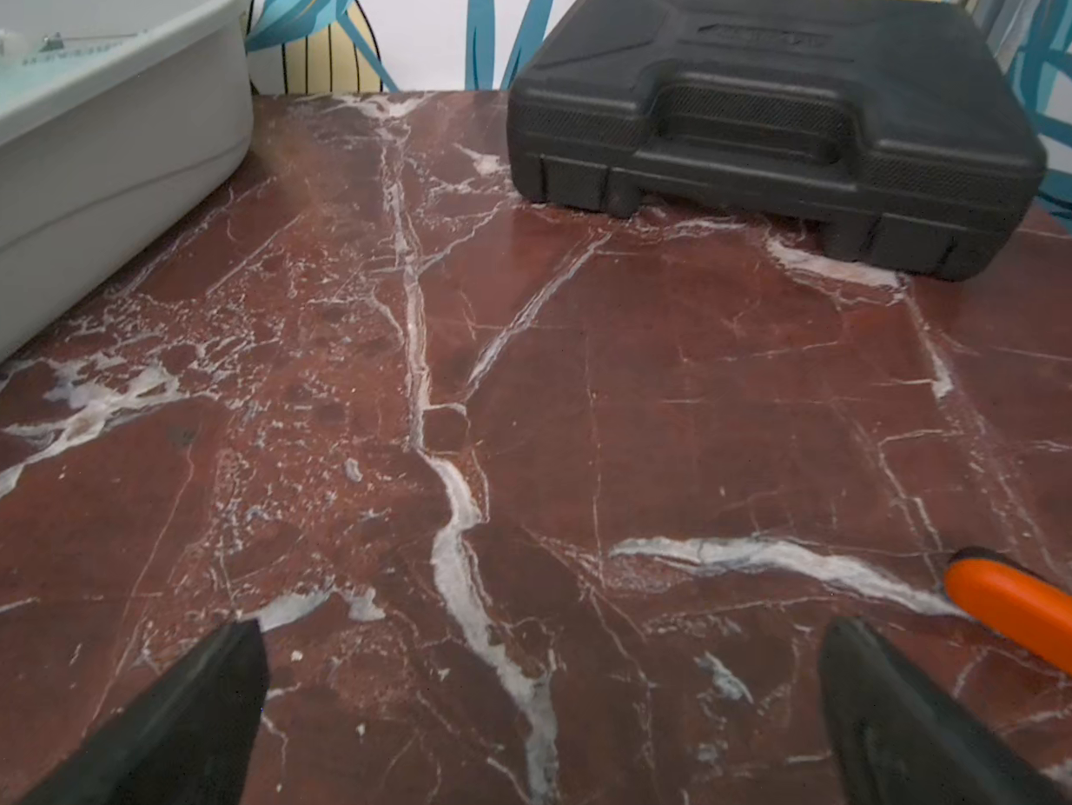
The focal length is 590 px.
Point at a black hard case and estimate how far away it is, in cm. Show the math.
Position in the image: (832, 109)
Edge pixels: (527, 67), (1045, 158)
Size in the image = √((1045 − 527)² + (158 − 67)²) = 526 px
Physical size ≈ 22.3 cm
Depth = focal length × physical size / size in the image = 590 × 22.3 / 526 = 25.0 cm
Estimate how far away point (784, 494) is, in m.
0.204
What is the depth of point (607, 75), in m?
0.283
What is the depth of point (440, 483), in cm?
20.8
